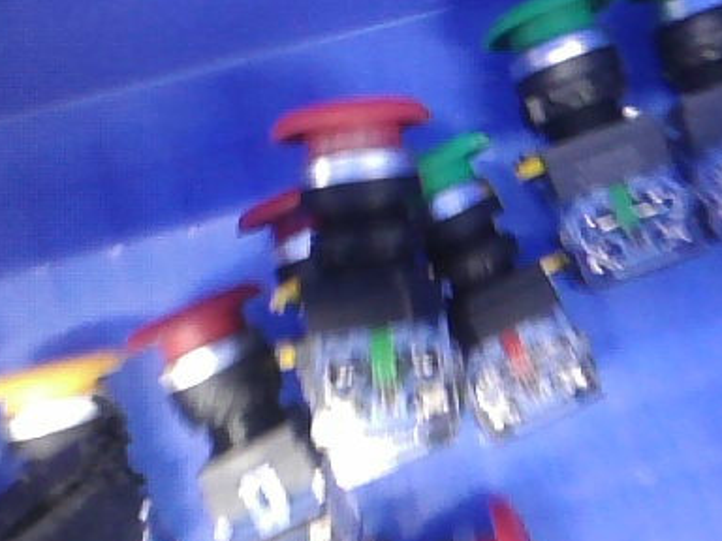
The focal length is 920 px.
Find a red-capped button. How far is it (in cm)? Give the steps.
Pixel: (356, 123)
Endpoints: (273, 134), (429, 115)
Apparent span = √((429 - 273)² + (134 - 115)²) = 157 px
Actual span ≈ 3.6 cm
Depth = focal length · actual span / apparent span = 920 · 3.6 / 157 = 21.1 cm
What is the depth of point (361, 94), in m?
0.266
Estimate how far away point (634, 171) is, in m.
0.237
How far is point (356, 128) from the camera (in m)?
0.207
